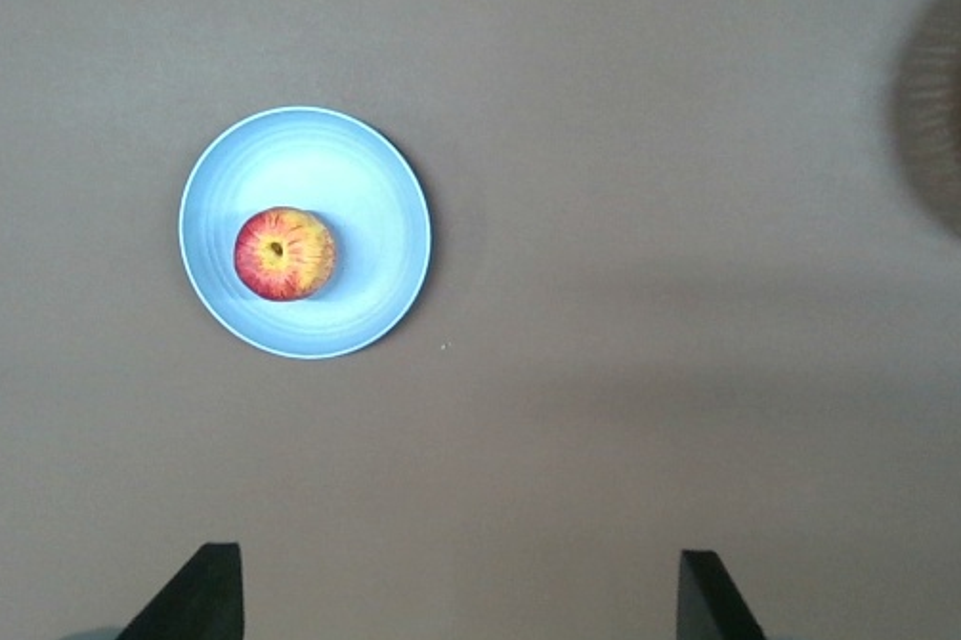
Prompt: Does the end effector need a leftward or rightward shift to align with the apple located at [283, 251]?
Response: Compared with the jaws, the apple located at [283, 251] is off to the left.

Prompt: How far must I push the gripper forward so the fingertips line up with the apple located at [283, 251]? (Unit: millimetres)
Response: Along where the gripper points, the separation between its tips and the apple located at [283, 251] is 392 mm.

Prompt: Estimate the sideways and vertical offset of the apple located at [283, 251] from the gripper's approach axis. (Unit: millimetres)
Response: To line the gripper up with the apple located at [283, 251] in its own frame, it should move 157 mm to the left and 73 mm up.

